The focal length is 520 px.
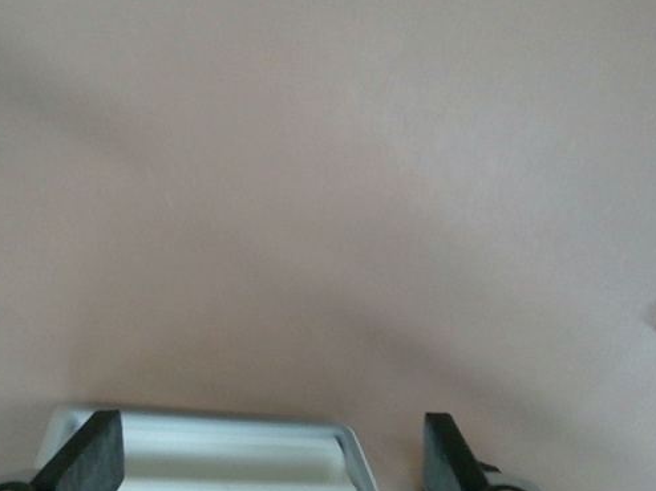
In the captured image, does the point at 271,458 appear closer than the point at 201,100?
No

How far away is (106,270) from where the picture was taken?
1.405 feet

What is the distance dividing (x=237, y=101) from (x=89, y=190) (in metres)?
0.138

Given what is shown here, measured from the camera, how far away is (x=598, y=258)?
0.525 meters

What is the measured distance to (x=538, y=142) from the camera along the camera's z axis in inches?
18.25

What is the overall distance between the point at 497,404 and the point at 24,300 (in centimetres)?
48.6

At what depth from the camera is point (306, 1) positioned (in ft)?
1.258

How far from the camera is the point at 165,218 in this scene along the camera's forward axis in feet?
1.386

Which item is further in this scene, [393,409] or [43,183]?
[393,409]

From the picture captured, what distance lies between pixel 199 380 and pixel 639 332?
0.472m

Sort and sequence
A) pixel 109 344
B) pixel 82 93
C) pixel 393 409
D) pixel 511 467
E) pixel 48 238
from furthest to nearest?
pixel 511 467 → pixel 393 409 → pixel 109 344 → pixel 48 238 → pixel 82 93

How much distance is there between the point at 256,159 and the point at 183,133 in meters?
0.061

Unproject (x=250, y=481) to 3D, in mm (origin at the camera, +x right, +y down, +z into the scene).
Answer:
(-75, 227, 490)

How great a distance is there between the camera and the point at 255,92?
40.0 cm

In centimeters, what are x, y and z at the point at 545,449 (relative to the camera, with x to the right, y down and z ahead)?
(25.6, 24.1, 61.5)

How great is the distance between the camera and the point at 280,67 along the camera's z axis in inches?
15.63

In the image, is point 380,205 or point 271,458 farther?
point 271,458

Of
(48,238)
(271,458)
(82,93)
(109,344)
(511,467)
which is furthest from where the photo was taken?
(511,467)

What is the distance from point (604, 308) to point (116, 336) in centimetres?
49.2

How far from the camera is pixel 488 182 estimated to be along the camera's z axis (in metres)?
0.468

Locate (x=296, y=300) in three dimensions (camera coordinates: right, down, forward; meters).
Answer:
(-0.029, 0.051, 0.475)

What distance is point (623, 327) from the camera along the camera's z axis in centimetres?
56.6

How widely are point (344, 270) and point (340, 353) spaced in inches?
3.55
